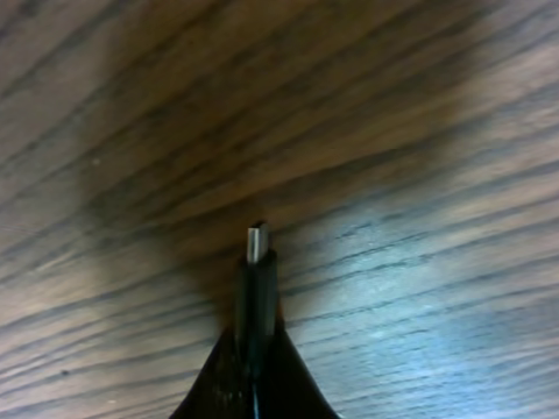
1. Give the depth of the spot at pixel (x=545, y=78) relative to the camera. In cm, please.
6.7 cm
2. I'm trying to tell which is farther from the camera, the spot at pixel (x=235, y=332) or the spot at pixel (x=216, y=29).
the spot at pixel (x=235, y=332)
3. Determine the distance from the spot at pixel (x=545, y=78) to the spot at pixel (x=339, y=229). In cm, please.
4.6 cm
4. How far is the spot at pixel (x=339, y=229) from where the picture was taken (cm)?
8.3 cm
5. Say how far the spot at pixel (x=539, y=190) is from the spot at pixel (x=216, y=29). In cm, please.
6.9 cm
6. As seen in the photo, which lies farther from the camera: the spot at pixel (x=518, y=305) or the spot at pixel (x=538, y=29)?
the spot at pixel (x=518, y=305)
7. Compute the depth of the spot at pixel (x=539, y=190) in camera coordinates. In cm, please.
7.7 cm
